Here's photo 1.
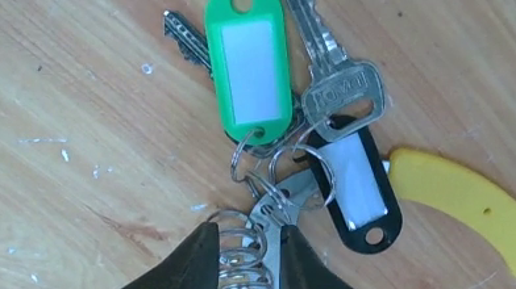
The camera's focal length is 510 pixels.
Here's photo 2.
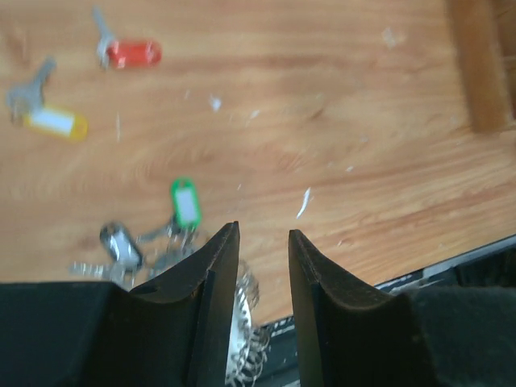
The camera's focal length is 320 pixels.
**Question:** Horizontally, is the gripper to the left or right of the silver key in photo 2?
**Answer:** right

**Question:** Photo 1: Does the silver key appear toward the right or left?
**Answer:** right

